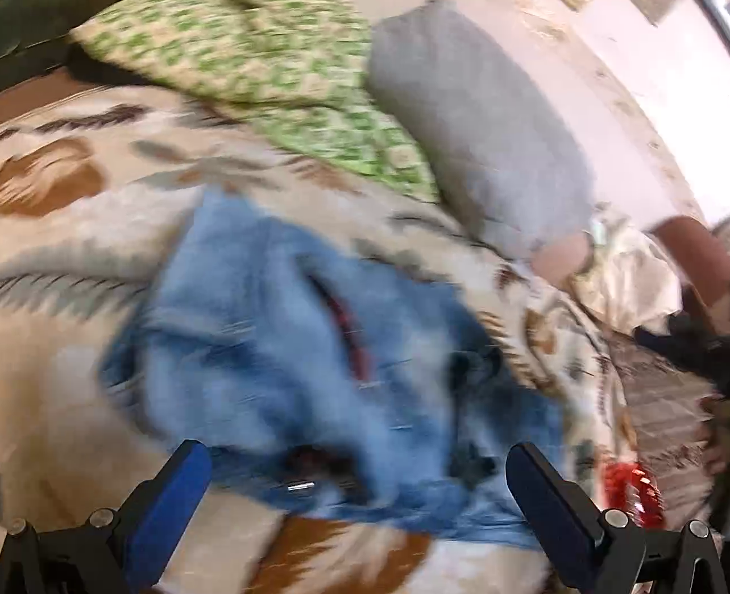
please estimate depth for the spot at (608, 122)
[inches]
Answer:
~30.3 in
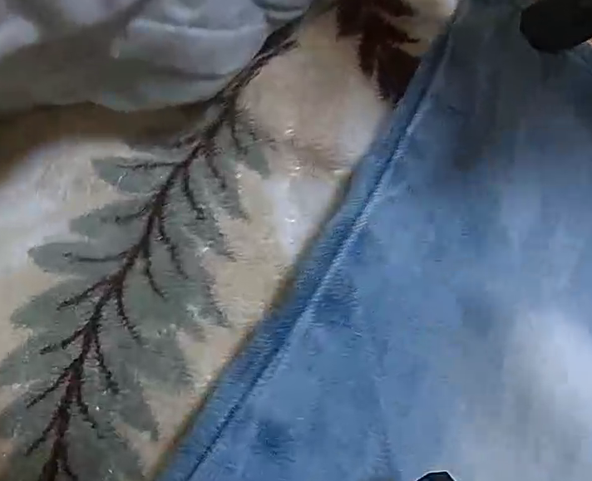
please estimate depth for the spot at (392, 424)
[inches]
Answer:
~5.0 in
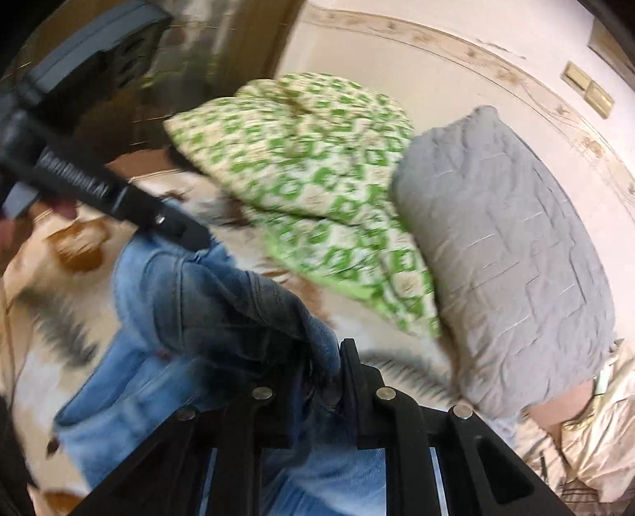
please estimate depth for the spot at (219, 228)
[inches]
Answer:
~15.4 in
